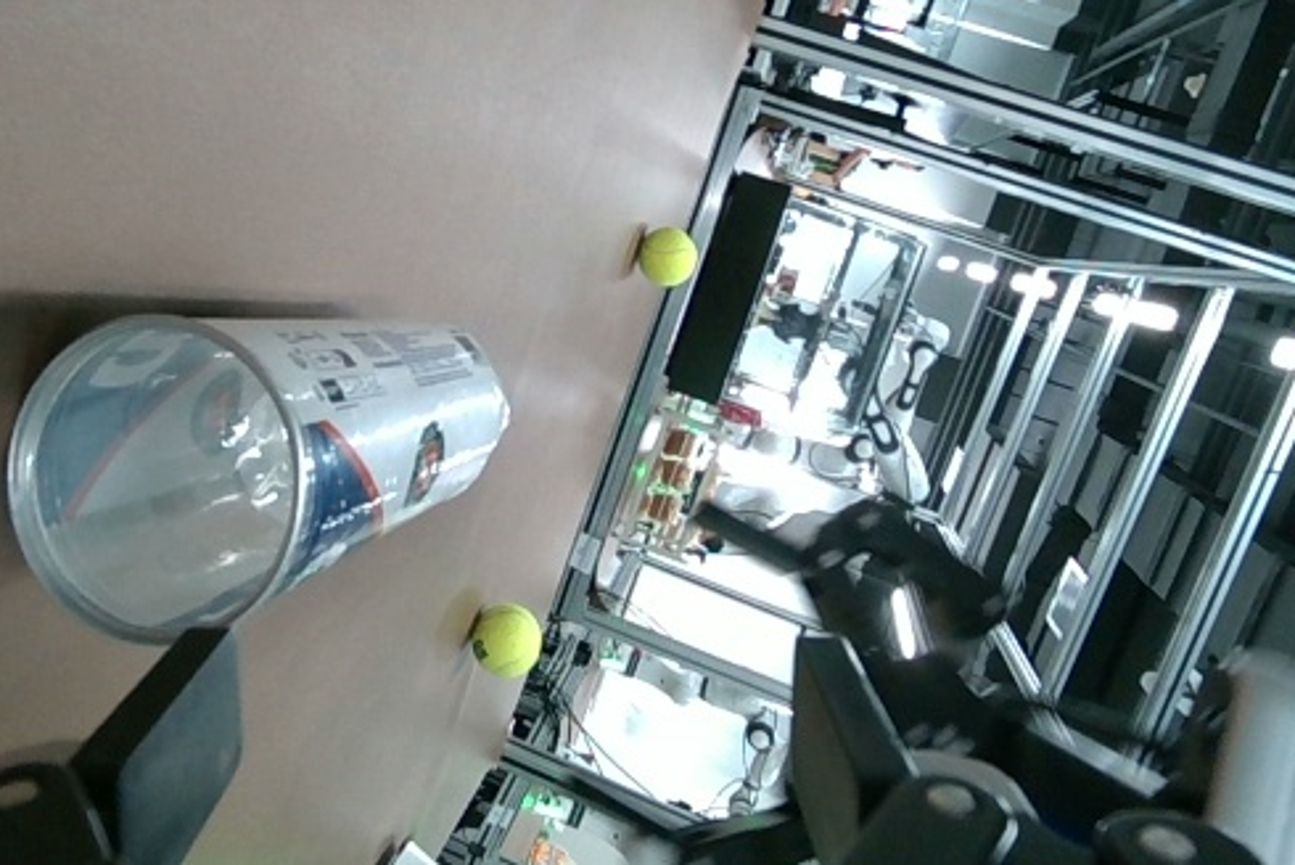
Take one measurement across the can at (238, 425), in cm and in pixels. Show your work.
Physical span ≈ 7.5 cm
Edges: (176, 317), (319, 567)
Span in pixels = sqrt((319 - 176)^2 + (567 - 317)^2) = 288 px
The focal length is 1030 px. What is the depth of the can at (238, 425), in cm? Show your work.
Distance from the camera = focal length * physical span / span in pixels = 1030 * 7.5 / 288 = 26.8 cm
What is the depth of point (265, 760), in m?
0.502
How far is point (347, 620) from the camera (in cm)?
55.8
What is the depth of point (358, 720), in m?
0.655
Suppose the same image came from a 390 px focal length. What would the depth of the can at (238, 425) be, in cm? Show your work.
Distance from the camera = focal length * physical span / span in pixels = 390 * 7.5 / 288 = 10.2 cm
